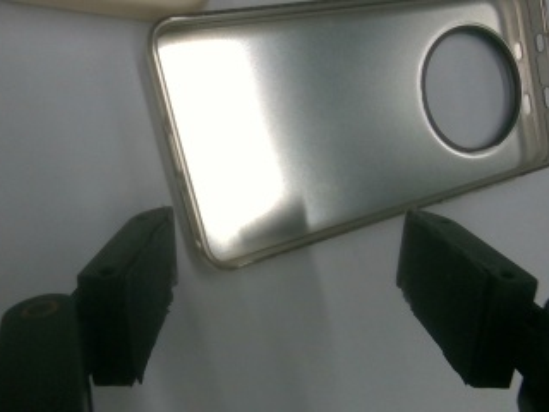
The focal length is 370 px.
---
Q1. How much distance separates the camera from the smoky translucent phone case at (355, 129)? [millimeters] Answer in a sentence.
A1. The distance between the lens and the smoky translucent phone case at (355, 129) is 140 millimetres.

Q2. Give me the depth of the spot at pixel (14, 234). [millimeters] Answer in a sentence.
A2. The spot at pixel (14, 234) sits 100 millimetres from the camera.

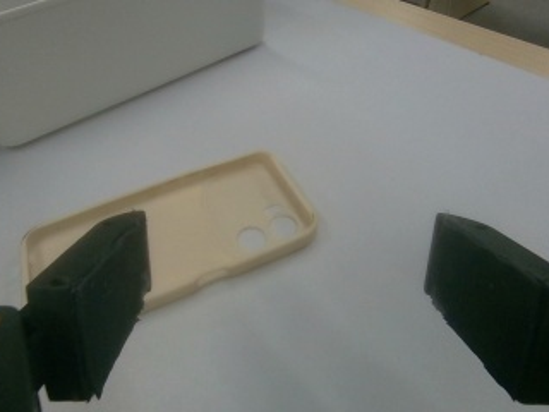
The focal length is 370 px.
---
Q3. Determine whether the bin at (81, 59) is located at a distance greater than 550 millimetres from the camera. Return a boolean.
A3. false

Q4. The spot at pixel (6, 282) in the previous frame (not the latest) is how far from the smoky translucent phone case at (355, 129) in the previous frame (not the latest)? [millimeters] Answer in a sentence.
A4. The distance of the smoky translucent phone case at (355, 129) in the previous frame (not the latest) from the spot at pixel (6, 282) in the previous frame (not the latest) is about 123 millimetres.

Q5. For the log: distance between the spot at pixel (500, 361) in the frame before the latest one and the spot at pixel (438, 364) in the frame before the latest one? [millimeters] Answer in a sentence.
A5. The actual distance between the spot at pixel (500, 361) in the frame before the latest one and the spot at pixel (438, 364) in the frame before the latest one is close to 97 millimetres.

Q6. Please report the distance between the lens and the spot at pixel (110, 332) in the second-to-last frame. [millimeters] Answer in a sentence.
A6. In camera coordinates, the spot at pixel (110, 332) in the second-to-last frame has a depth of 64 millimetres.

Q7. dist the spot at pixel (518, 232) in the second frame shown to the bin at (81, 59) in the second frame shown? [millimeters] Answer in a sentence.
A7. distance from the spot at pixel (518, 232) in the second frame shown to the bin at (81, 59) in the second frame shown is roughly 308 millimetres

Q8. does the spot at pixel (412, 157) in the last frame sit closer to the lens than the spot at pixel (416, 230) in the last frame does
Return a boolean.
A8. false

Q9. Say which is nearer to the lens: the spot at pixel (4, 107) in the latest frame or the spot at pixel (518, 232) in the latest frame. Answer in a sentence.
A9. Between the spot at pixel (4, 107) in the latest frame and the spot at pixel (518, 232) in the latest frame, the one more in the foreground is the spot at pixel (518, 232) in the latest frame.

